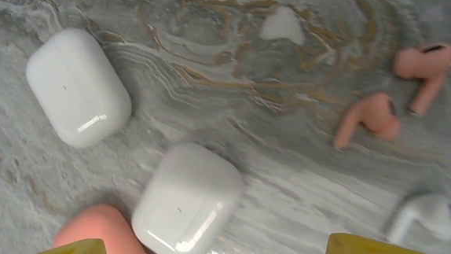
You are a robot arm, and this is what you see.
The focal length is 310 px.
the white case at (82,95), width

Maybe 1.7 in.

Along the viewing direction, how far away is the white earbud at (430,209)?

I'd say 5.6 in.

